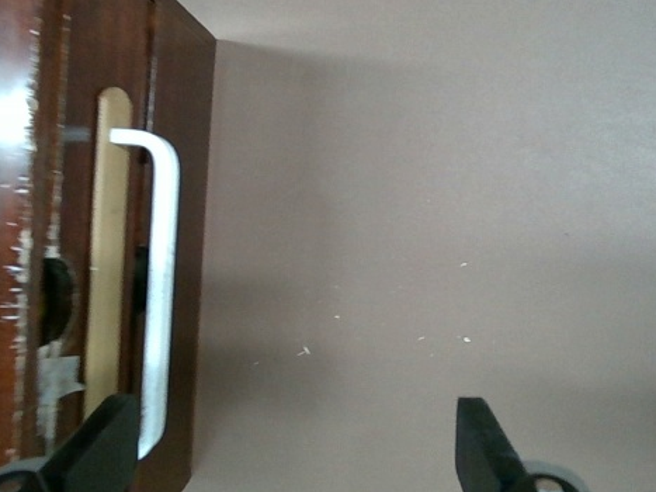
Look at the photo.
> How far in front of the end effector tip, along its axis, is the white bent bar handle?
Around 0.107 meters
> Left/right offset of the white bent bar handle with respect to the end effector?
Left by 0.070 meters
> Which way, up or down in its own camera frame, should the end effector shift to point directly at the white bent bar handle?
Up
